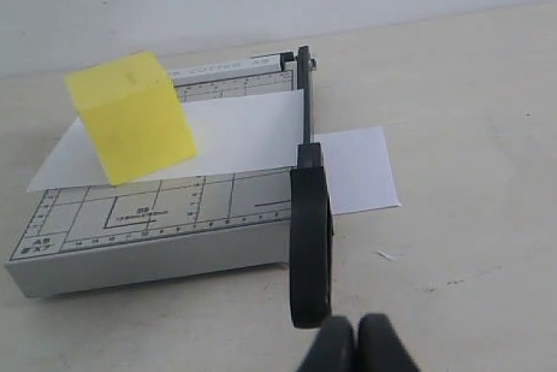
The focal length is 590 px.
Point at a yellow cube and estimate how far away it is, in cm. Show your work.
Position in the image: (125, 98)
Endpoints: (111, 63), (153, 170)
Apparent span = √((153 - 111)² + (170 - 63)²) = 115 px
Actual span ≈ 8.0 cm
Depth = focal length × actual span / apparent span = 590 × 8.0 / 115 = 41.0 cm
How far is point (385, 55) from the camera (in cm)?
59.8
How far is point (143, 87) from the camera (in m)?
0.386
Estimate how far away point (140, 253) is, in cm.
36.0
